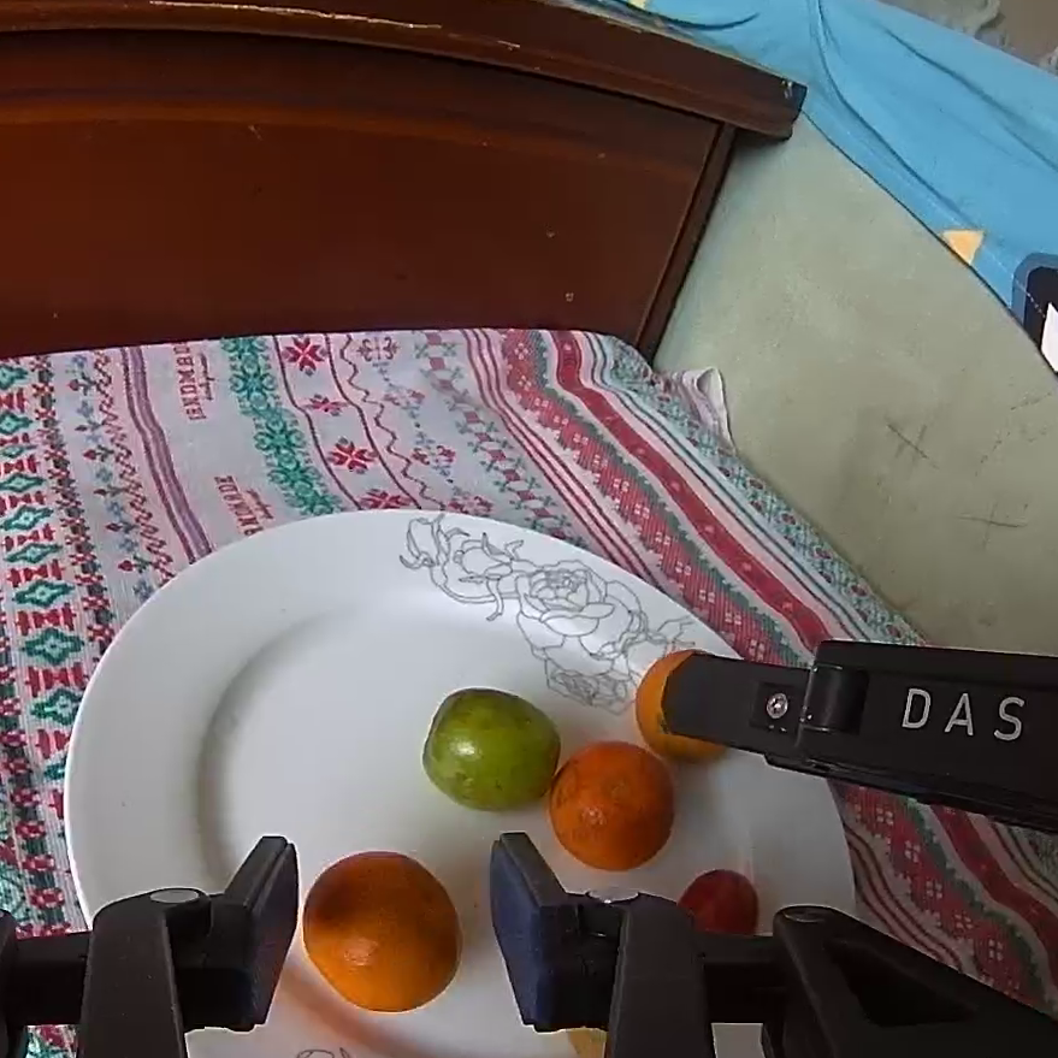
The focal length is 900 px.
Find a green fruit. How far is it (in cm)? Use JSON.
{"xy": [490, 748], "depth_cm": 21.0}
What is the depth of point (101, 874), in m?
0.178
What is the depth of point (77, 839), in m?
0.181
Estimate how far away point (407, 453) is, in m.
0.332
